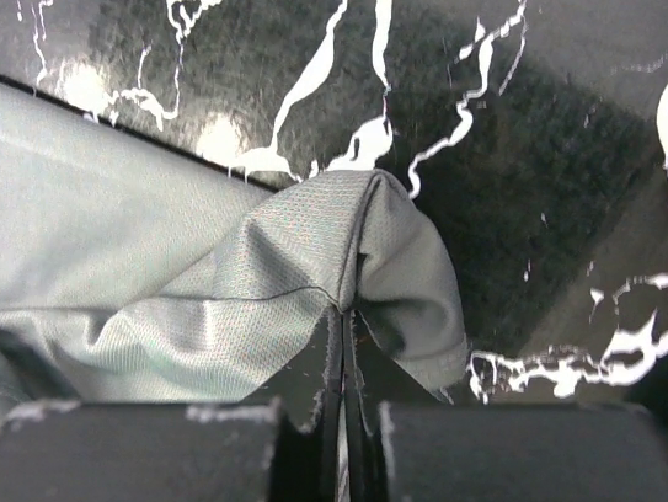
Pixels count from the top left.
(1) From where this photo was taken, how far away is the surface at (144, 369) in cm? Format: JSON
Solution: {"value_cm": 17.6}
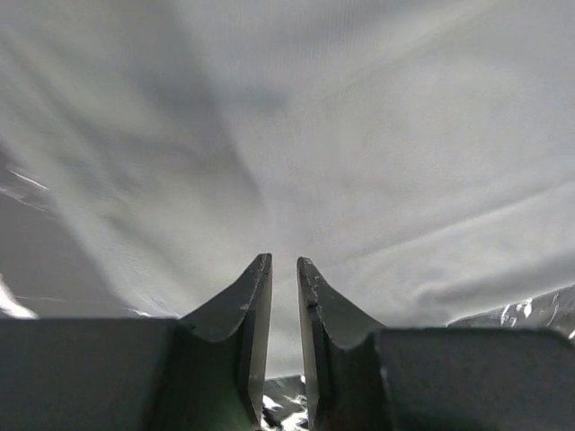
(2) From where this photo was taken, how far away is the surface at (266, 17) in cm? Format: JSON
Solution: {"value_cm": 14.2}
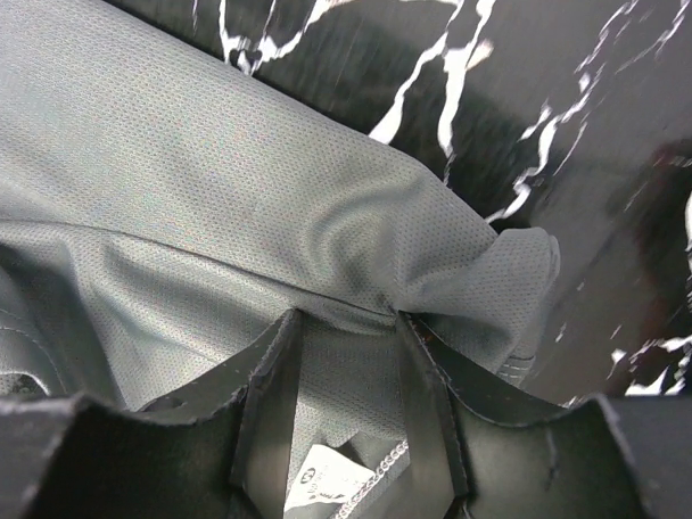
(3) From where this photo was taken, how far away is the surface at (625, 85) in cm? Format: JSON
Solution: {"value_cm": 12.9}
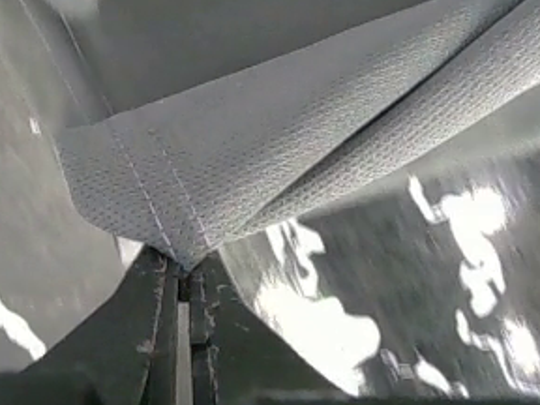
(4) From where this photo was taken, how far away is the surface at (242, 45) in cm? Format: JSON
Solution: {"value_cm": 18.7}
